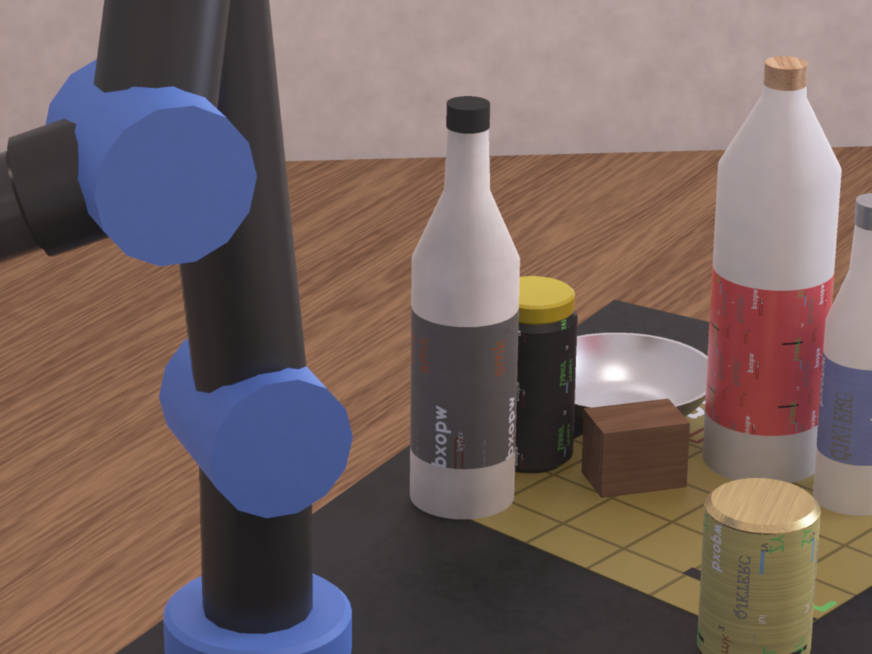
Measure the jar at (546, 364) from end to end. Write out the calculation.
Physical size ≈ 14.3 cm
Edge pixels: (544, 471), (549, 277)
Size in pixels = √((549 - 544)² + (471 - 277)²) = 194 px
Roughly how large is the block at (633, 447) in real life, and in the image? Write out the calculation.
Physical size ≈ 7.9 cm
Edge pixels: (582, 454), (688, 441)
Size in pixels = √((688 - 582)² + (454 - 441)²) = 107 px
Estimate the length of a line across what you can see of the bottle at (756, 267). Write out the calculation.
Physical size ≈ 8.6 cm
Edge pixels: (713, 265), (833, 272)
Size in pixels = √((833 - 713)² + (272 - 265)²) = 120 px
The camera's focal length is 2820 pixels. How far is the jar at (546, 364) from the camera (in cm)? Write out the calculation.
Distance from the camera = focal length × physical size / size in pixels = 2820 × 14.3 / 194 = 207.9 cm
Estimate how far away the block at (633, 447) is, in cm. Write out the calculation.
Distance from the camera = focal length × physical size / size in pixels = 2820 × 7.9 / 107 = 208.2 cm
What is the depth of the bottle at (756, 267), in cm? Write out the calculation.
Distance from the camera = focal length × physical size / size in pixels = 2820 × 8.6 / 120 = 202.1 cm
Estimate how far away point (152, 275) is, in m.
4.44
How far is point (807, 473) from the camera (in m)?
2.08
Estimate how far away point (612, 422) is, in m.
2.05
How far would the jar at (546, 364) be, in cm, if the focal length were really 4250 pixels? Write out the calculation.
Distance from the camera = focal length × physical size / size in pixels = 4250 × 14.3 / 194 = 313.3 cm
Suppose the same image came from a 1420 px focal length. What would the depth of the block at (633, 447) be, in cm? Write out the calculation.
Distance from the camera = focal length × physical size / size in pixels = 1420 × 7.9 / 107 = 104.8 cm
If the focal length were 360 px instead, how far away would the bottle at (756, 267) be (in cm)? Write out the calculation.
Distance from the camera = focal length × physical size / size in pixels = 360 × 8.6 / 120 = 25.8 cm
